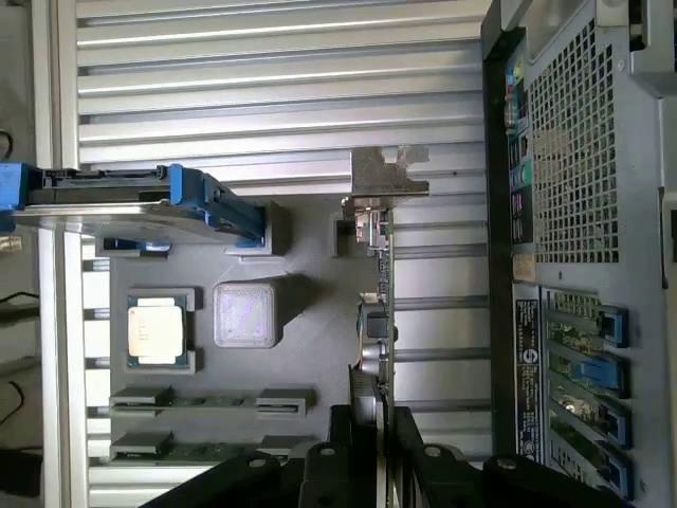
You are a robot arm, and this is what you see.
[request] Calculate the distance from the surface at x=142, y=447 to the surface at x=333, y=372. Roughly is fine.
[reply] 149mm.
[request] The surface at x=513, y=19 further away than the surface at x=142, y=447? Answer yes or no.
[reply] No.
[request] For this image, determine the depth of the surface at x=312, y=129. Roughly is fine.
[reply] 329mm.
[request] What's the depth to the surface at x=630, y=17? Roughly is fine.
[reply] 161mm.
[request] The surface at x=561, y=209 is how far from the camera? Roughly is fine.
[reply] 225mm.
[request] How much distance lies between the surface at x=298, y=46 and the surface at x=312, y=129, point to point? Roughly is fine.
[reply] 68mm.
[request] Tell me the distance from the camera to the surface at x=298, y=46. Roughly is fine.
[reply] 330mm.
